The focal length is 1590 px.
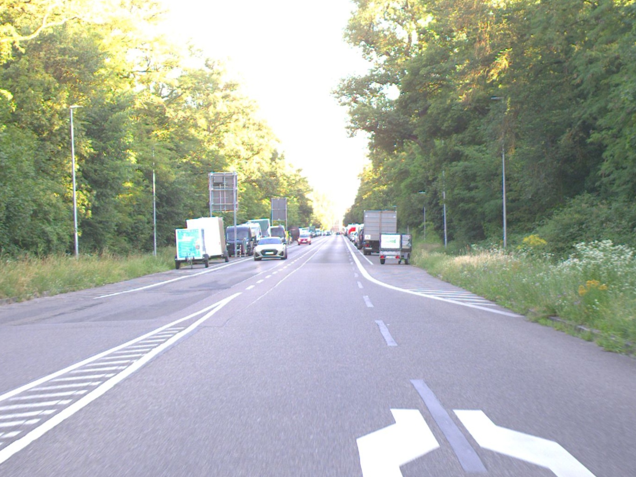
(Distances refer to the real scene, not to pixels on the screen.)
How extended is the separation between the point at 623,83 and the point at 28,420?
51641 millimetres

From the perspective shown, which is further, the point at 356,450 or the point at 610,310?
the point at 610,310

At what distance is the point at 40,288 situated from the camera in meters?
46.0

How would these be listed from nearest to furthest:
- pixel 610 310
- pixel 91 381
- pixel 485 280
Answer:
1. pixel 91 381
2. pixel 610 310
3. pixel 485 280

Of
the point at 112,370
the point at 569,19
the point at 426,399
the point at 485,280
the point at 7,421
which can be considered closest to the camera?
the point at 7,421

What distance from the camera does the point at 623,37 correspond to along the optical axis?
61.9 meters

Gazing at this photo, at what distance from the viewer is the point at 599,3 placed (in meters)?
68.5

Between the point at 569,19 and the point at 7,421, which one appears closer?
the point at 7,421

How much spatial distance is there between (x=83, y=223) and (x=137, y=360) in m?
55.3

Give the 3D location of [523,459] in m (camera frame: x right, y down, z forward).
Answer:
(1.48, 1.57, 11.41)

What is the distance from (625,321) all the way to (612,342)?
245cm

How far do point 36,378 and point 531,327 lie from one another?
1253 cm

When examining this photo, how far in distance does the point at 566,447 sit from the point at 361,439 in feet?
5.15

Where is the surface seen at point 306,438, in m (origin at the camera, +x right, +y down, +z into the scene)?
(-0.09, 1.56, 12.46)

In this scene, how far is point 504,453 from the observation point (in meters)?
11.7

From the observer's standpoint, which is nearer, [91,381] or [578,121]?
[91,381]

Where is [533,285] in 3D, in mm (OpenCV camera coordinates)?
(4609, 995, 33987)

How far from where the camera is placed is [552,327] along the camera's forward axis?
28.4 meters

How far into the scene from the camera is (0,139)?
56.5 m

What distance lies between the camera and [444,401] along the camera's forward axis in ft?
50.4

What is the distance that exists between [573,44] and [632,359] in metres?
49.4

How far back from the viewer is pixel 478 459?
11.4 m

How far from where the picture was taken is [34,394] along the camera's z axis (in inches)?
632
